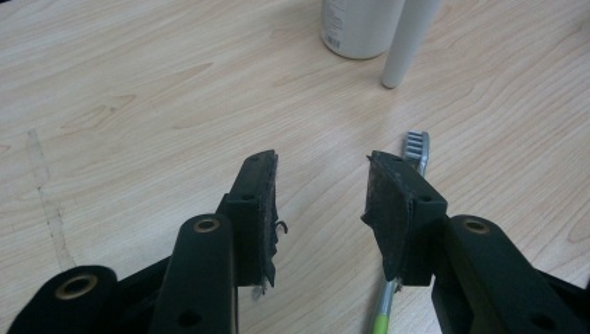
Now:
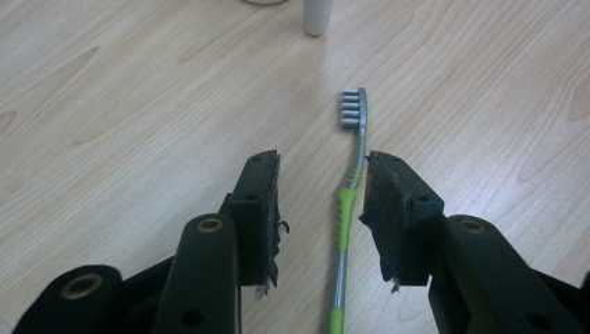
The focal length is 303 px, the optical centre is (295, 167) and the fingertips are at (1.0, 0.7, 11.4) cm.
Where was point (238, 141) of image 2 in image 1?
[311, 153]
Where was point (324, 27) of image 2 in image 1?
[398, 83]
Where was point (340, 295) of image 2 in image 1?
[386, 306]
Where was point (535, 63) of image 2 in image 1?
[582, 144]
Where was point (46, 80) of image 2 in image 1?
[166, 78]
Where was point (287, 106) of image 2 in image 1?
[357, 135]
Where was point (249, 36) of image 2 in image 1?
[334, 78]
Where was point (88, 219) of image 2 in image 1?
[168, 188]
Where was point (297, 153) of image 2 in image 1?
[358, 175]
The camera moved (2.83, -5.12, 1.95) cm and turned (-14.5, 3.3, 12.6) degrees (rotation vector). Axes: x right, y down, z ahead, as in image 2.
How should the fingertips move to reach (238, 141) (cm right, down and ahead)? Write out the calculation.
In image 1: (311, 153)
Lens distortion: small
With the camera's turn undone = (311, 153) rotated by (14.5, -3.3, -12.6) degrees = (282, 73)
Parallax in y = 73 - 141 = -68 px
Pixels from centre = 73 - 167 = -94 px
Depth = (focal length · move down - pixels from centre · move ahead) / parallax = (303 · (-5.12) - (-94) · 1.95) / (-68) = (-1551.36 - (-183.3)) / (-68) = -1368.06 / (-68) = 20.1 cm
Right of the camera = (x - centre x) · depth / focal length = (238 - 295) · 20.1 / 303 = -3.8 cm
Down from the camera = (y - centre y) · depth / focal length = (141 - 167) · 20.1 / 303 = -1.7 cm
Offset = (right, down, depth) - fingertips = (-3.8, -1.7, 20.1) - (1.0, 0.7, 11.4) = (-4.8, -2.4, 8.7) cm
Would the fingertips close on that exact spot? no
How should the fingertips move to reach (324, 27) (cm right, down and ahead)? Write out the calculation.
In image 1: (398, 83)
Lens distortion: small
With the camera's turn undone = (398, 83) rotated by (14.5, -3.3, -12.6) degrees = (358, -27)
Parallax in y = -27 - 27 = -54 px
Pixels from centre = -27 - 167 = -194 px
Depth = (focal length · move down - pixels from centre · move ahead) / parallax = (303 · (-5.12) - (-194) · 1.95) / (-54) = (-1551.36 - (-378.3)) / (-54) = -1173.06 / (-54) = 21.7 cm
Right of the camera = (x - centre x) · depth / focal length = (324 - 295) · 21.7 / 303 = 2.1 cm
Down from the camera = (y - centre y) · depth / focal length = (27 - 167) · 21.7 / 303 = -10.0 cm
Offset = (right, down, depth) - fingertips = (2.1, -10.0, 21.7) - (1.0, 0.7, 11.4) = (1.1, -10.7, 10.3) cm
Would the fingertips close on that exact spot? no
